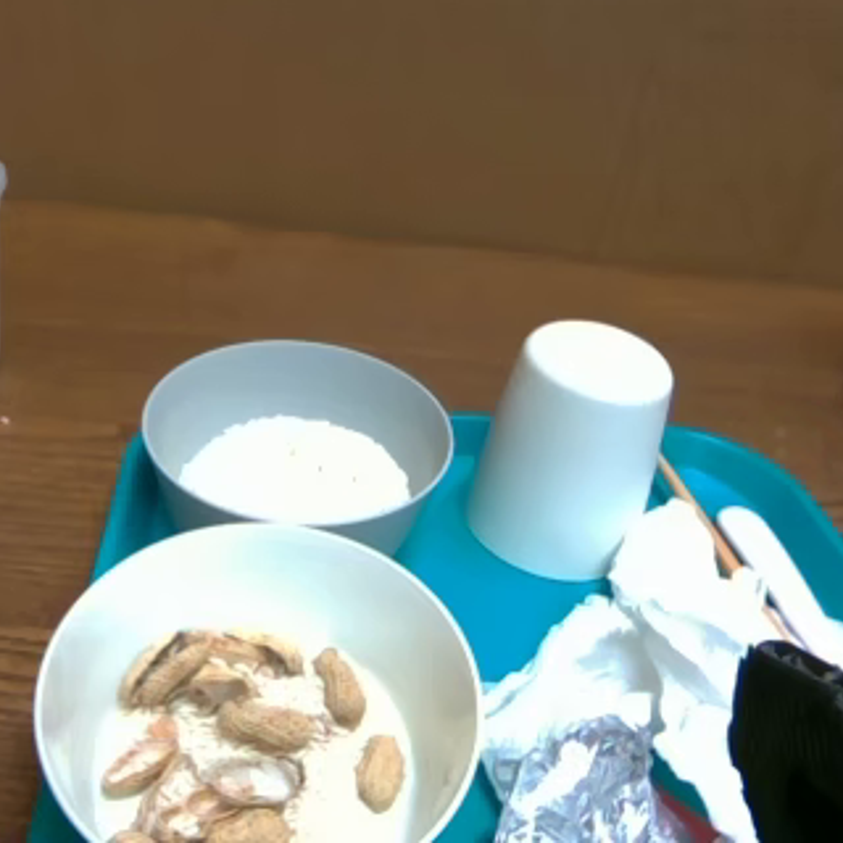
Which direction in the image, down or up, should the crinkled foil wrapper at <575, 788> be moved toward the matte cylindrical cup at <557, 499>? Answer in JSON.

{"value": "up"}

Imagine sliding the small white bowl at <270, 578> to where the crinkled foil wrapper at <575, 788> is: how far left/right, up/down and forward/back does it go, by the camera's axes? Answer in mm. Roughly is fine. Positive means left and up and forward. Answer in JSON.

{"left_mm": -87, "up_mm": -46, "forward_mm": -50}

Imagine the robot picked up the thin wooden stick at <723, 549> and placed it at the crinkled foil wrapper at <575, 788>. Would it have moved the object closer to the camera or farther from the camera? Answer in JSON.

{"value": "closer"}

